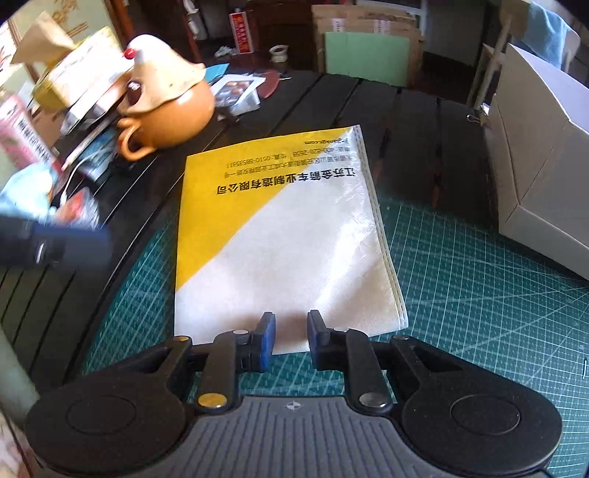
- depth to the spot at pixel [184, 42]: 61.6 in
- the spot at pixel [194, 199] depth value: 7.9 in
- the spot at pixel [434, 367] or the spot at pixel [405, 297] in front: the spot at pixel [434, 367]
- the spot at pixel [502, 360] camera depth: 5.5 in
